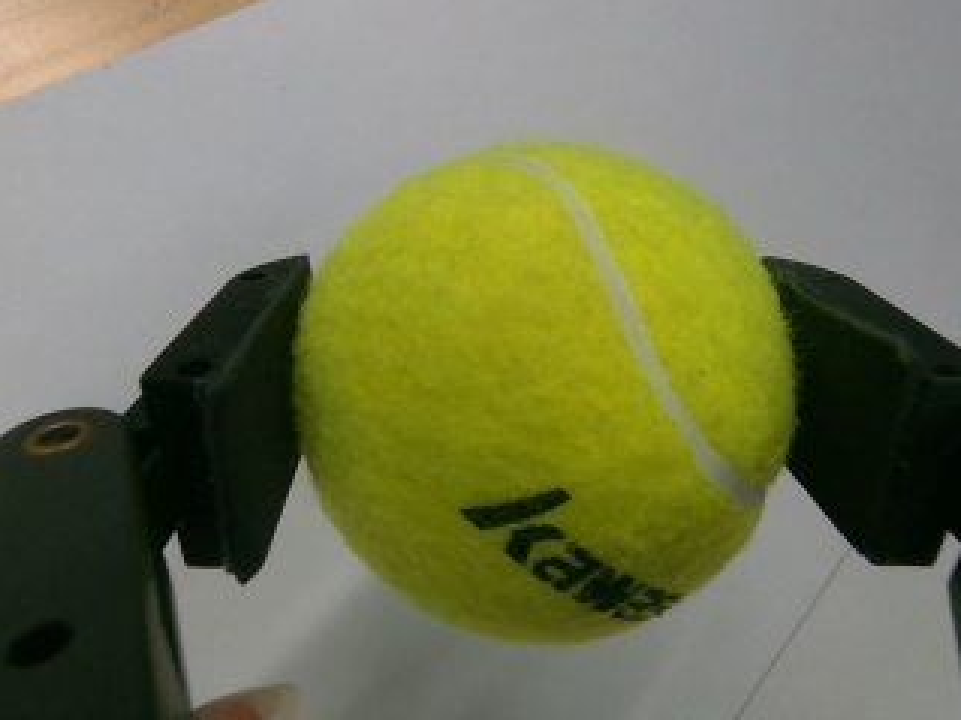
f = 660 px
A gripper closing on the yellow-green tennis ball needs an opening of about 0.067 meters.
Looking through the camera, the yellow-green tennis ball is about 0.073 meters away.
